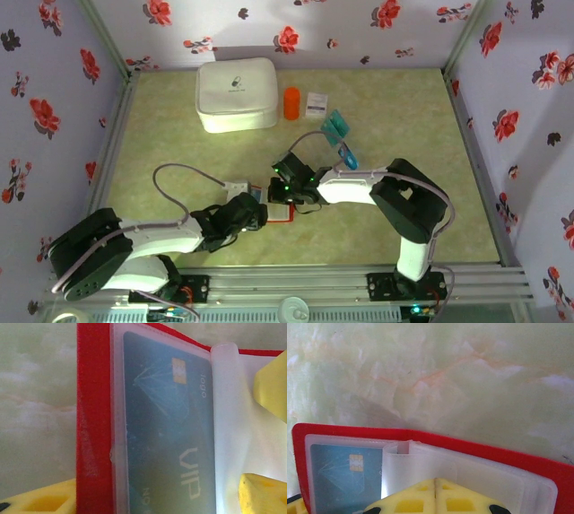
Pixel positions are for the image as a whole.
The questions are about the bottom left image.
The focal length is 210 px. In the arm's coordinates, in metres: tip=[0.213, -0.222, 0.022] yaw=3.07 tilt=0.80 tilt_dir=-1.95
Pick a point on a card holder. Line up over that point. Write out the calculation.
Card holder: at (94, 438)
Where the gripper would land: (174, 470)
Error right in the image ≈ -0.034 m
Error up in the image ≈ 0.011 m
Image right, in the arm's axes = (cos(yaw), sin(yaw)) = (cos(3.07), sin(3.07)) = (-0.997, 0.072)
Image up, in the arm's axes = (-sin(yaw), cos(yaw)) = (-0.072, -0.997)
Move = error right × image right + error up × image up = -0.034 × (-0.997, 0.072) + 0.011 × (-0.072, -0.997) = (0.033, -0.013) m
New position = tip + move = (0.213, -0.222) + (0.033, -0.013) = (0.246, -0.235) m
Length of the move = √(0.033² + (-0.013)²) = 0.035 m
Lined up before moving (within 0.02 m)? 0.035 ≥ 0.02, so no
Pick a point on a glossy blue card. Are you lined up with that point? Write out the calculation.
Glossy blue card: at (167, 438)
Where the gripper would land: (174, 470)
Error right in the image ≈ -0.008 m
Error up in the image ≈ 0.012 m
Image right, in the arm's axes = (cos(yaw), sin(yaw)) = (cos(3.07), sin(3.07)) = (-0.997, 0.072)
Image up, in the arm's axes = (-sin(yaw), cos(yaw)) = (-0.072, -0.997)
Move = error right × image right + error up × image up = -0.008 × (-0.997, 0.072) + 0.012 × (-0.072, -0.997) = (0.007, -0.013) m
New position = tip + move = (0.213, -0.222) + (0.007, -0.013) = (0.220, -0.235) m
Length of the move = √(0.007² + (-0.013)²) = 0.015 m
Lined up (within 0.02 m)? 0.015 < 0.02, so yes
